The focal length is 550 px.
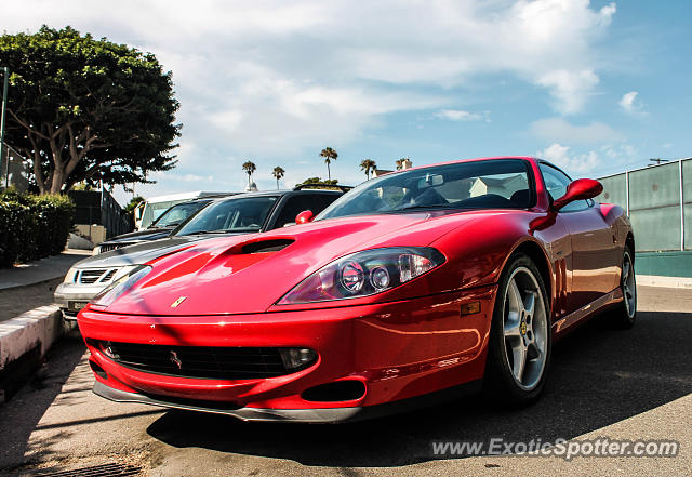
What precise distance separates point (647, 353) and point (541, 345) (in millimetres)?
1360

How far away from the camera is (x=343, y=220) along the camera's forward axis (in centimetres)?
303

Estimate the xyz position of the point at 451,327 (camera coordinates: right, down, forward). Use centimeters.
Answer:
(41, 35, 214)

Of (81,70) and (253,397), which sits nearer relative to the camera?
(253,397)

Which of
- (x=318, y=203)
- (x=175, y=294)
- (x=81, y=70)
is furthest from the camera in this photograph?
(x=81, y=70)

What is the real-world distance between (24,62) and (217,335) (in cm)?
2732

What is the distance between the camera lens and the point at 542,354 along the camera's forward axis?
108 inches

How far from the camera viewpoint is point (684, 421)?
7.70ft

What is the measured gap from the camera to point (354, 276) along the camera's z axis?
209cm

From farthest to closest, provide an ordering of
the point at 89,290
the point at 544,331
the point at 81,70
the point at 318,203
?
the point at 81,70, the point at 318,203, the point at 89,290, the point at 544,331

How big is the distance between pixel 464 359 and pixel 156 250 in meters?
3.59

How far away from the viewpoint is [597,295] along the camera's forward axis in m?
3.69

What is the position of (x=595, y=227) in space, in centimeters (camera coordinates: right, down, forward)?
(172, -7, 378)

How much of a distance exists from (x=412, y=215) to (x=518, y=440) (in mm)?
1190

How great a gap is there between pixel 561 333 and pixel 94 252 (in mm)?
5617

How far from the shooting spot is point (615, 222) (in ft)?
14.2

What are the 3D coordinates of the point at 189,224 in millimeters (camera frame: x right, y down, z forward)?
(-1711, -154, 6016)

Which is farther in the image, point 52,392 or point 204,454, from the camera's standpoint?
point 52,392

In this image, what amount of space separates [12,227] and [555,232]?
10.8 m

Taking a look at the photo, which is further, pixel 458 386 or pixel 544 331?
pixel 544 331

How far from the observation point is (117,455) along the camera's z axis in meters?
2.31

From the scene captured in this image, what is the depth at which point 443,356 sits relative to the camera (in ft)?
6.94

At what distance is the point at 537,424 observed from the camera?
92.1 inches
